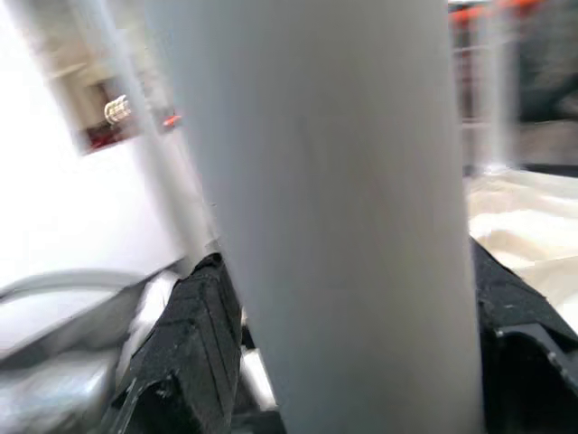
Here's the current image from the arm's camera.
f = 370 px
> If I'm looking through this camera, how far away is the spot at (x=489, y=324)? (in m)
0.058 m
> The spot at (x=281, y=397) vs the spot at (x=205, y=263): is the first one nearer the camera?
yes
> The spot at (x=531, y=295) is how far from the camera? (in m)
0.063 m
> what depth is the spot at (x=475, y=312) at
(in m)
0.060 m
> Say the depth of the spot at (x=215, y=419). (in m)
0.066 m
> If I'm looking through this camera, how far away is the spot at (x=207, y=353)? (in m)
0.068 m
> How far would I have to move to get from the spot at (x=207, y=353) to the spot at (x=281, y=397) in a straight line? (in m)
0.016 m
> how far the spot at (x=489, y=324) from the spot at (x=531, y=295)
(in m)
0.012 m
